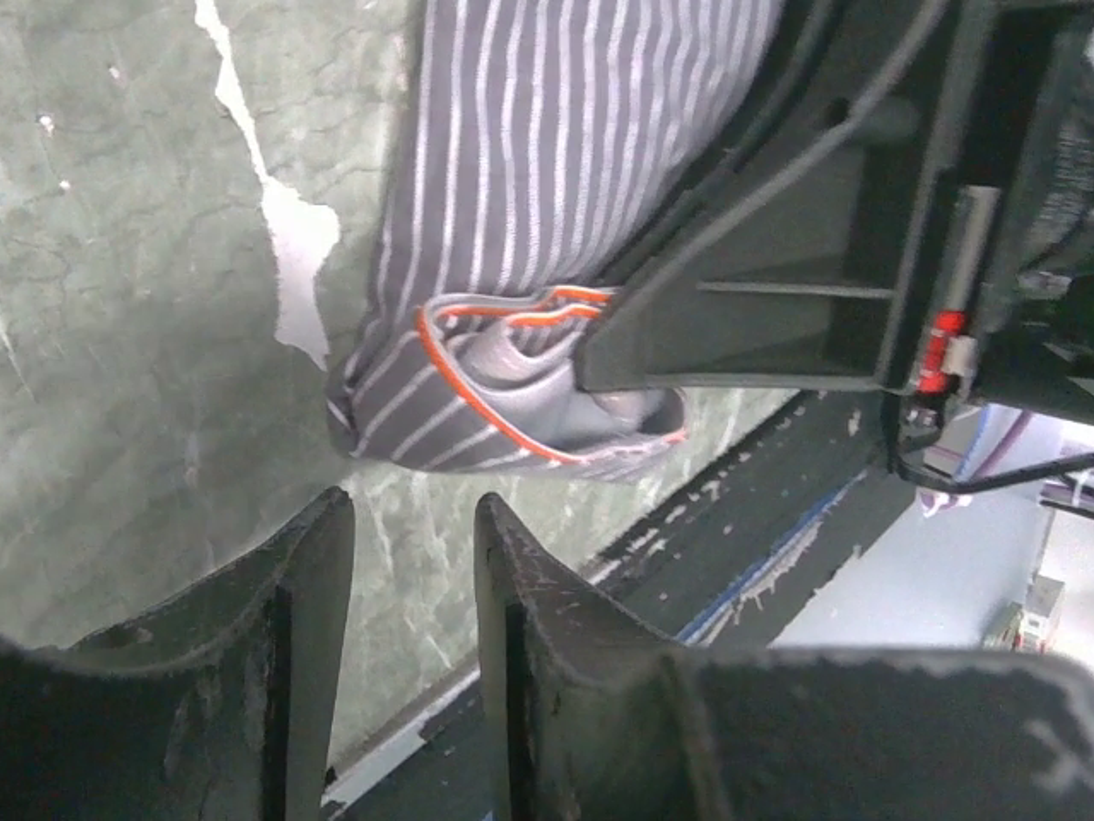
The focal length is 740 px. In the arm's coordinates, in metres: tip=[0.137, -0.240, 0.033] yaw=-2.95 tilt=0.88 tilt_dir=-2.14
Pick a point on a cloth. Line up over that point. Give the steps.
Cloth: pixel (578, 93)
Where the gripper would land: (347, 468)
Error right in the image: about 0.055 m
Error up in the image: about 0.082 m
Image right, in the arm's axes = (cos(yaw), sin(yaw)) = (cos(-2.95), sin(-2.95)) = (-0.982, -0.190)
Image up, in the arm's axes = (-sin(yaw), cos(yaw)) = (0.190, -0.982)
Move = error right * image right + error up * image up = 0.055 * (-0.982, -0.190) + 0.082 * (0.190, -0.982) = (-0.038, -0.091) m
New position = tip + move = (0.137, -0.240) + (-0.038, -0.091) = (0.099, -0.331) m
Distance to move = sqrt((-0.038)^2 + (-0.091)^2) = 0.099 m
Already lined up (within 0.02 m)? 0.099 >= 0.02, so no
